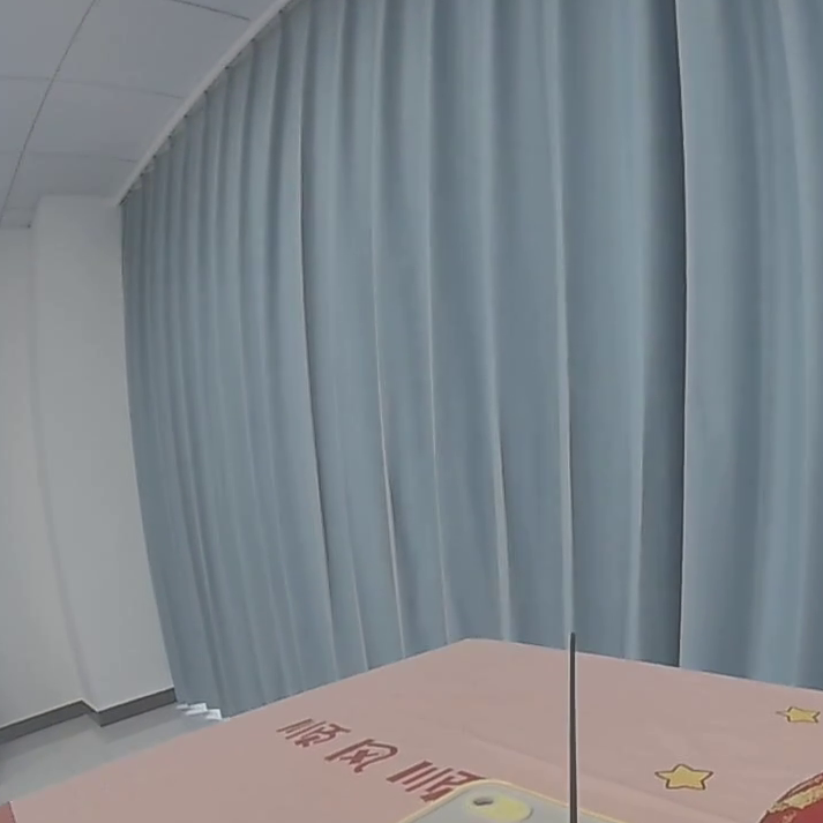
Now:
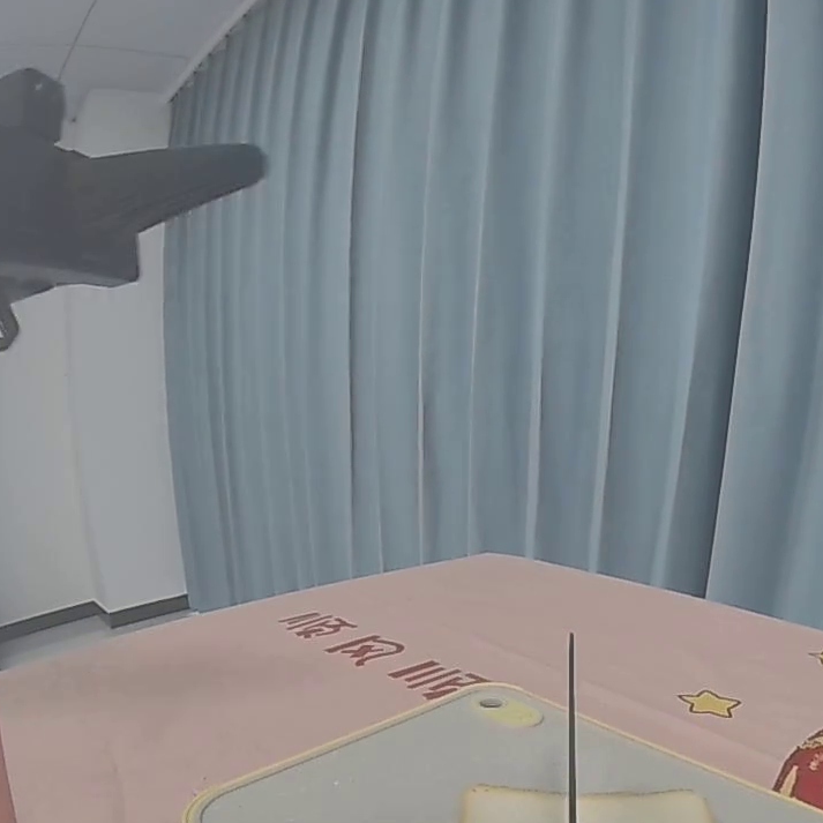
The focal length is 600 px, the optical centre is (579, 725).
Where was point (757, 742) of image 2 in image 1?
[730, 811]
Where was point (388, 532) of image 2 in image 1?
[367, 617]
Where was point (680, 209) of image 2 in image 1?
[617, 284]
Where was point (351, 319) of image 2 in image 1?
[313, 411]
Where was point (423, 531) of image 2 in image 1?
[401, 615]
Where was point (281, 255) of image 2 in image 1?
[240, 353]
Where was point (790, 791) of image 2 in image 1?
out of view
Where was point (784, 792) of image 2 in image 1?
out of view
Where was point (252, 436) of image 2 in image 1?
[226, 531]
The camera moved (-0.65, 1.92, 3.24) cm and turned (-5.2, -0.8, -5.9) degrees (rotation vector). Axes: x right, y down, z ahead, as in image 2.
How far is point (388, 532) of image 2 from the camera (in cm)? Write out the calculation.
Match in image 1: (367, 617)
Lens distortion: too large to triangulate
Depth ≈ 165.2 cm
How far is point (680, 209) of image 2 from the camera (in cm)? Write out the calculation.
Match in image 1: (617, 284)
Lens distortion: too large to triangulate
Depth ≈ 83.8 cm
